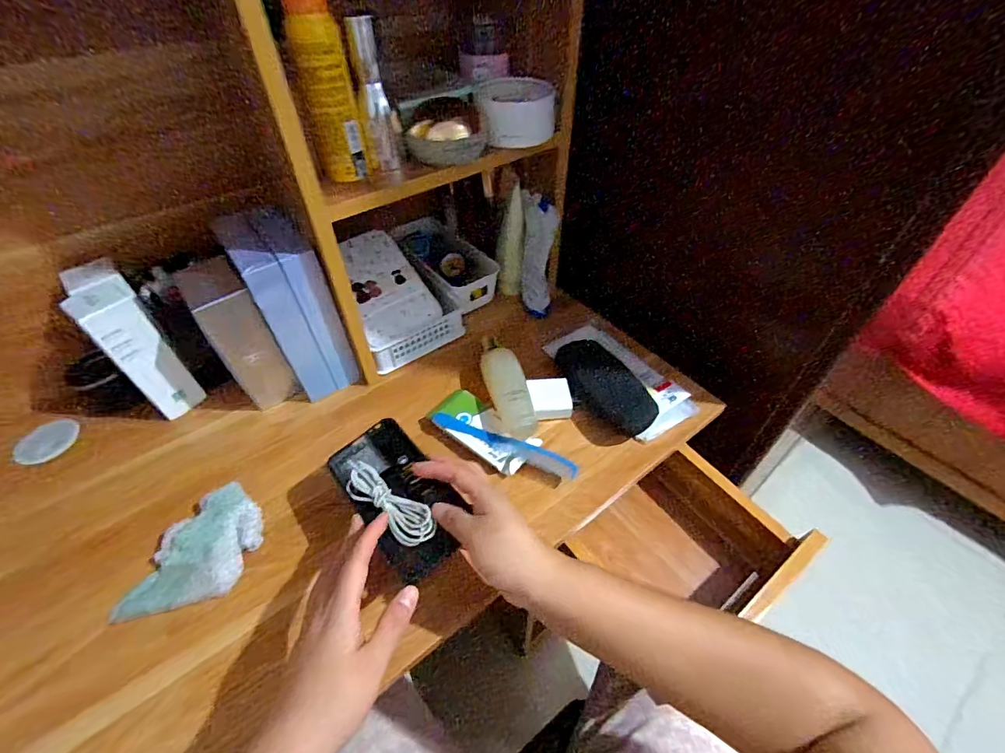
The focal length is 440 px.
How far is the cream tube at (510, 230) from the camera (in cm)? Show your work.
Endpoints: (515, 178), (507, 296)
Actual size ≈ 17.3 cm
Size in pixels = √((515 − 507)² + (296 − 178)²) = 118 px
Distance = focal length × actual size / size in pixels = 440 × 17.3 / 118 = 64.5 cm
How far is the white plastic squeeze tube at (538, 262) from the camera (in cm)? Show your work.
Endpoints: (541, 194), (537, 317)
Actual size ≈ 17.5 cm
Size in pixels = √((541 − 537)² + (317 − 194)²) = 123 px
Distance = focal length × actual size / size in pixels = 440 × 17.5 / 123 = 62.6 cm
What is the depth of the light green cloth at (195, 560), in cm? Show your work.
Endpoints: (234, 481), (143, 616)
Actual size ≈ 16.0 cm
Size in pixels = √((234 − 143)² + (616 − 481)²) = 163 px
Distance = focal length × actual size / size in pixels = 440 × 16.0 / 163 = 43.2 cm
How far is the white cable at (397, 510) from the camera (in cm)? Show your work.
Endpoints: (351, 464), (429, 539)
Actual size ≈ 9.9 cm
Size in pixels = √((429 − 351)² + (539 − 464)²) = 108 px
Distance = focal length × actual size / size in pixels = 440 × 9.9 / 108 = 40.3 cm
